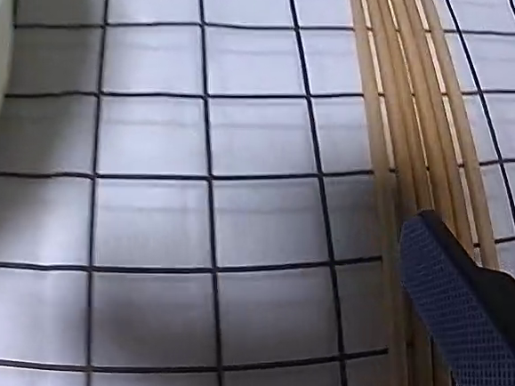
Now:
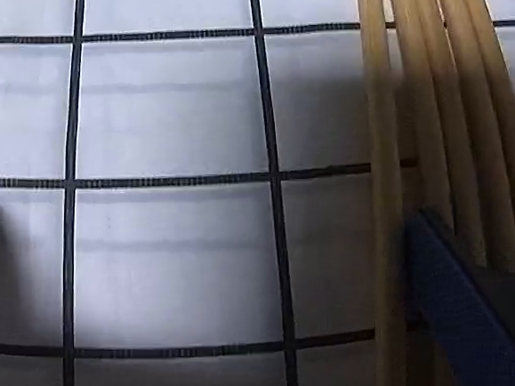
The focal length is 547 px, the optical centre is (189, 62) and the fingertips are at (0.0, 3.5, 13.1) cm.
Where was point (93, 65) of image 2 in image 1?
[188, 130]
